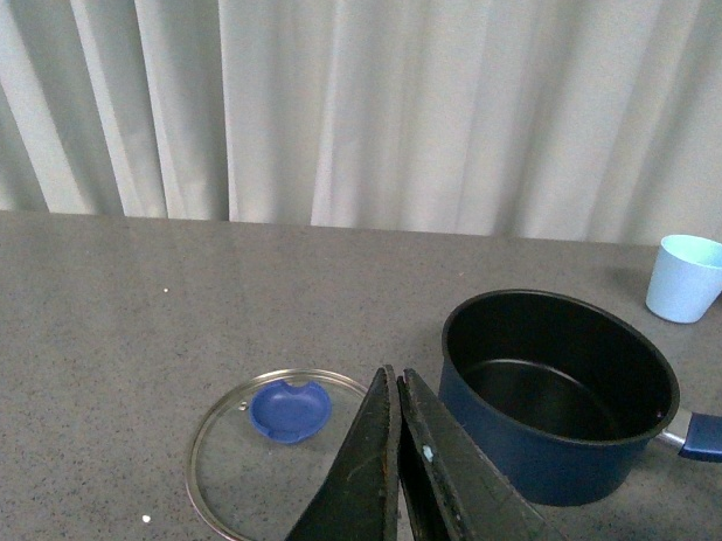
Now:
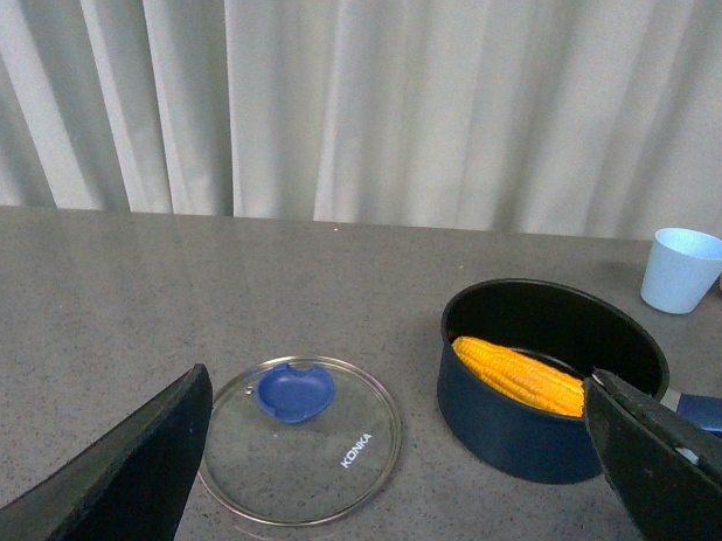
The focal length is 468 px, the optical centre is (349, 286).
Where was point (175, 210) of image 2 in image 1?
[170, 215]
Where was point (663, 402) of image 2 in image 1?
[671, 427]
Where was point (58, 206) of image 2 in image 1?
[51, 210]
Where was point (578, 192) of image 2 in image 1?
[581, 196]
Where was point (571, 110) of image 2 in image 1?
[574, 113]
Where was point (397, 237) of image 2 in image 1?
[396, 243]
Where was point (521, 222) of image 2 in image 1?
[523, 227]
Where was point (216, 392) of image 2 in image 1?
[209, 408]
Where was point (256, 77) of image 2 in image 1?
[251, 80]
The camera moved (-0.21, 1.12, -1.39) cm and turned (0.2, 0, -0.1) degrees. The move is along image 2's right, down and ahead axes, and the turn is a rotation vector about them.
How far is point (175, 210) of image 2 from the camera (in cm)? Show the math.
Match in image 1: (170, 215)
Lens distortion: small
With the camera's turn undone = (170, 215) rotated by (-0.2, 0, 0.1) degrees = (170, 216)
Parallax in y = 216 - 210 = 6 px, too small to triangulate
Depth by eye ≈ 72.9 cm
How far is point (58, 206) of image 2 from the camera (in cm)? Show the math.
Match in image 1: (51, 210)
Lens distortion: small
With the camera's turn undone = (51, 210) rotated by (-0.2, 0, 0.1) degrees = (51, 211)
Parallax in x = 51 - 58 = -7 px, too small to triangulate
Depth by eye ≈ 76.5 cm
